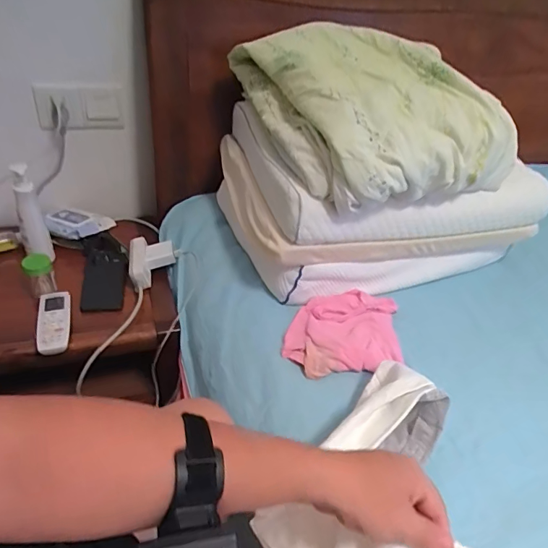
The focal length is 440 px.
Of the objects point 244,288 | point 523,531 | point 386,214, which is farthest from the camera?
point 244,288

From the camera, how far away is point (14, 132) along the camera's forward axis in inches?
35.44

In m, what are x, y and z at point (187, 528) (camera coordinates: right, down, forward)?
(-0.061, 0.180, 0.312)

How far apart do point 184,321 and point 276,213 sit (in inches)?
10.34

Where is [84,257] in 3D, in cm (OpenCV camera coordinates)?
(-40.0, -3.6, 93.1)

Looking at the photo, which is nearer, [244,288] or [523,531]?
[523,531]

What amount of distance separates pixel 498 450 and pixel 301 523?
13.72 inches

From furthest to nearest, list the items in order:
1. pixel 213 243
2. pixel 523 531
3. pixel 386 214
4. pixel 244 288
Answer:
1. pixel 213 243
2. pixel 244 288
3. pixel 386 214
4. pixel 523 531

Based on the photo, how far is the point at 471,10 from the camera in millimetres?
1071

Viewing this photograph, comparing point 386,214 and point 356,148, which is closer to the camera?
point 356,148

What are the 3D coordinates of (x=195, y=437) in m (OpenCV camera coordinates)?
(-0.060, 0.125, 0.339)

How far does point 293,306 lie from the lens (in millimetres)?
797

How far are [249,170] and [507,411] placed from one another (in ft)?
1.974

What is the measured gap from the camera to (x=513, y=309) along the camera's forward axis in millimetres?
843

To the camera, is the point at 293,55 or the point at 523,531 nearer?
the point at 523,531

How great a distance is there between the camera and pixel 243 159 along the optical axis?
2.830ft

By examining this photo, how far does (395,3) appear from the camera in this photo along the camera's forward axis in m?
1.037

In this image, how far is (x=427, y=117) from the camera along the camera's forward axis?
0.701 meters

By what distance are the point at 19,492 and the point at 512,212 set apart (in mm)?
913

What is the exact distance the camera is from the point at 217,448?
0.332 meters

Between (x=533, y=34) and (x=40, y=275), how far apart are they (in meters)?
1.360

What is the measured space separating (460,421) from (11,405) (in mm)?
594

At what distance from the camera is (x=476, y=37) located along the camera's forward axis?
1.115m
